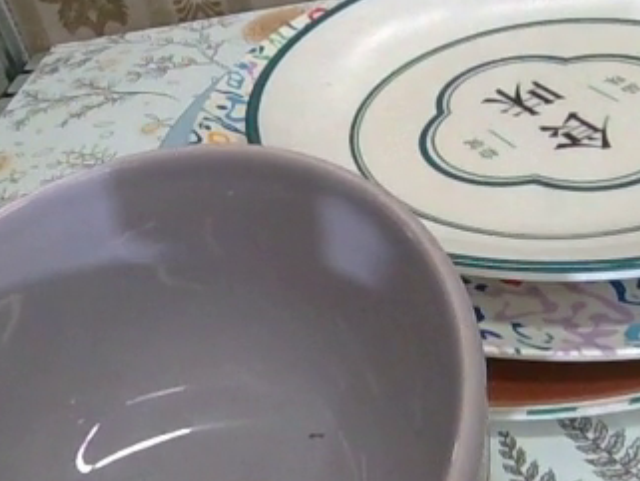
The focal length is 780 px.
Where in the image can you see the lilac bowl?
(142, 440)

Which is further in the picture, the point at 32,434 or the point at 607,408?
the point at 607,408

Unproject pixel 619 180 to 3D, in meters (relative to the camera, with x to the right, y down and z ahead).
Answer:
(0.086, -0.017, 0.236)

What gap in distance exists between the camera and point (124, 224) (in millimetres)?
149

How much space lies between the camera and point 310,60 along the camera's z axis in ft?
0.990

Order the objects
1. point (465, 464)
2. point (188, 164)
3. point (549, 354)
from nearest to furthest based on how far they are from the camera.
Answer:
point (465, 464)
point (188, 164)
point (549, 354)

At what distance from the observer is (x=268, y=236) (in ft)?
0.448

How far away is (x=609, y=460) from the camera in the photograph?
0.191m

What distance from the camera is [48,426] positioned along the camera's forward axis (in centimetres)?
14.9

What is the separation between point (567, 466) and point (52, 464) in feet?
0.395

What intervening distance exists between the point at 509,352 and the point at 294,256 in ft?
0.254

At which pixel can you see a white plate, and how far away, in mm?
(561, 112), 268 mm

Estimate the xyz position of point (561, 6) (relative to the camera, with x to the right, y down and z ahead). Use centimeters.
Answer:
(9.3, -9.1, 31.7)

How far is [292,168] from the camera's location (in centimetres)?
12.5

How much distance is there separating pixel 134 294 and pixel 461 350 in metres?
0.077

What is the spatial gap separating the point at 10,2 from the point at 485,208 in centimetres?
39.0

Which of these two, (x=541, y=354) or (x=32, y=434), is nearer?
(x=32, y=434)

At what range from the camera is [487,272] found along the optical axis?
0.191 m

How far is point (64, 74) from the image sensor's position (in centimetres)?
43.0
